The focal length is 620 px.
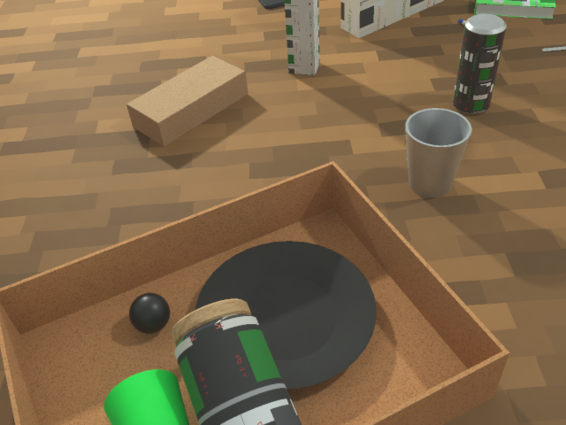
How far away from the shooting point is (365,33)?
1.081 meters

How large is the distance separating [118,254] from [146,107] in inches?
12.04

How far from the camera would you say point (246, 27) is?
1135mm

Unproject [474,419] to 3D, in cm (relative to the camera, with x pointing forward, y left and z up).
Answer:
(57.1, -17.7, -19.1)

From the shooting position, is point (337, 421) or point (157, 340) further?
point (157, 340)

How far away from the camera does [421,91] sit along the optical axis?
952 mm

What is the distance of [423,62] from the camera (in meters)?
1.011

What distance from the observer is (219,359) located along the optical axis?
50.8 cm

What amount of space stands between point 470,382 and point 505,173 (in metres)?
0.361

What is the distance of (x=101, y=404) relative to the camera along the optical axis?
1.967 ft

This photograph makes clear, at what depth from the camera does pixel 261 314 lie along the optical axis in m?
0.660

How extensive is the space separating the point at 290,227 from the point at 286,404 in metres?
0.282

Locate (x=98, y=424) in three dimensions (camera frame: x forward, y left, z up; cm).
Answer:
(58.4, 17.6, -20.2)

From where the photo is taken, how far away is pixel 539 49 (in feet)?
3.338

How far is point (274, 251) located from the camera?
708 mm

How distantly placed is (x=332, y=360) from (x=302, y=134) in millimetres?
389

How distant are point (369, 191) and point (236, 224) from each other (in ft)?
0.623

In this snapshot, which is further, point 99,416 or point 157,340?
point 157,340

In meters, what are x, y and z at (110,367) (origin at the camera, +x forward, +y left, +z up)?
(0.628, 0.177, -0.159)

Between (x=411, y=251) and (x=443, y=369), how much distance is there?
0.119 meters
